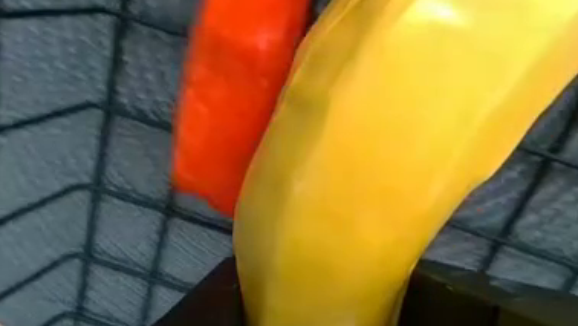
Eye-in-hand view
Which one is closer up, the surface at (x=569, y=250) or the surface at (x=529, y=52)?
the surface at (x=529, y=52)
I'd like to know how much farther the surface at (x=471, y=248) is than the banana at (x=410, y=144) from where the camera is. Give it in centimetres.
7.2 cm
Taking depth into account, what's the distance between the surface at (x=569, y=250) and the banana at (x=410, y=144)? Give it in centimetres.
9.8 cm
The surface at (x=301, y=57) to the surface at (x=529, y=52), how far? Give it in centimetres.
3.5 cm
How far into the scene is the surface at (x=239, y=242), counting from the camera? Give it in centimetres.
9.0 cm
